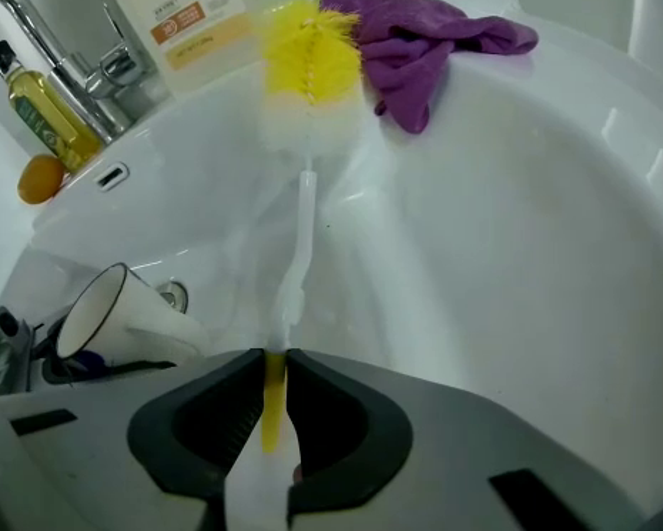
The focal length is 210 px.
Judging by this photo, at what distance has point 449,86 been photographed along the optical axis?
0.337 ft

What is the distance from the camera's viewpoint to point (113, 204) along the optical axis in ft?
0.497

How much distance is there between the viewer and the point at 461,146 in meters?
0.116

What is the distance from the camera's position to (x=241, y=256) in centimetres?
20.0

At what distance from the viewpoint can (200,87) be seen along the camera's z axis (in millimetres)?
113

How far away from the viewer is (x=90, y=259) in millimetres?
184

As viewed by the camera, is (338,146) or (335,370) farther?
(338,146)

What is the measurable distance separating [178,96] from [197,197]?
95 mm

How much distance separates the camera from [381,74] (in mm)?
111

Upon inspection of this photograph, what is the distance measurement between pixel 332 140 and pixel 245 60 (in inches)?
3.67

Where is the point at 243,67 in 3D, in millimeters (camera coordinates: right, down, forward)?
(-58, -146, 111)

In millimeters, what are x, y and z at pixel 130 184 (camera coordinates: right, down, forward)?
(-194, -76, 144)

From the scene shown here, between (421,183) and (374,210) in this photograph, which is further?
(374,210)

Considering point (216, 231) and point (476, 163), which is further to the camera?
point (216, 231)

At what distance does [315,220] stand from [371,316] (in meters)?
0.098

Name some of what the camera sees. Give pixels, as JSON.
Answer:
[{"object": "brush", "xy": [307, 211]}, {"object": "purple cloth", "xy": [428, 34]}]

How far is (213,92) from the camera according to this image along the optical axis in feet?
0.370

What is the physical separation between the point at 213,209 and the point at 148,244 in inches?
4.09
